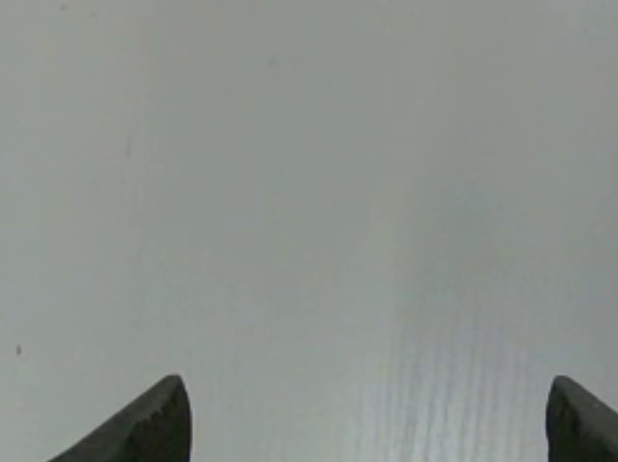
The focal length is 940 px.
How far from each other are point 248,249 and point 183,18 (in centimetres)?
9.5

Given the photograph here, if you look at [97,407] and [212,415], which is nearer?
[212,415]

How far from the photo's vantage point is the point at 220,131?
1.110 ft

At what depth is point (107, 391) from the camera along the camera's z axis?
0.341m

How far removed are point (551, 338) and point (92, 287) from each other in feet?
0.567

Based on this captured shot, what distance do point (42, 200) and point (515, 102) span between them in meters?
0.190

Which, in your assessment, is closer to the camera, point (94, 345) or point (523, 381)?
point (523, 381)

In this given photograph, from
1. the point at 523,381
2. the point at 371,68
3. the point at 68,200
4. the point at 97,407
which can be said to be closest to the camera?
the point at 523,381

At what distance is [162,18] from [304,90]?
0.236 feet

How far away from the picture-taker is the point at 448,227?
29.0 centimetres

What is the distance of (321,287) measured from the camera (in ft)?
1.008

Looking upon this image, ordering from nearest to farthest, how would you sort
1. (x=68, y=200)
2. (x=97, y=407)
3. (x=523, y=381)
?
(x=523, y=381)
(x=97, y=407)
(x=68, y=200)

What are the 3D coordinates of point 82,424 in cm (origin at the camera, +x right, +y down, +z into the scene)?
(-8.1, 7.0, 34.3)

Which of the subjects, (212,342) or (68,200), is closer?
(212,342)

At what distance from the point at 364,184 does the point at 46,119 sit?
144mm

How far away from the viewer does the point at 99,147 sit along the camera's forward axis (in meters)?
0.364

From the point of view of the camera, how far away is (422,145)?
11.79 inches

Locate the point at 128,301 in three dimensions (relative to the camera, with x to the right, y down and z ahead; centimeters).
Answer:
(-6.5, 2.6, 34.4)

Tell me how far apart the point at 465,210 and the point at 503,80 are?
0.138 feet

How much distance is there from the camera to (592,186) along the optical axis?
0.887 ft

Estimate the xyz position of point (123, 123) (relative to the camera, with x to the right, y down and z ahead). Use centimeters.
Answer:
(-6.9, -4.0, 36.1)

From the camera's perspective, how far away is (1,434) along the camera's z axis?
36.1 centimetres

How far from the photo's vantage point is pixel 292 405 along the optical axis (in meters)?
0.304
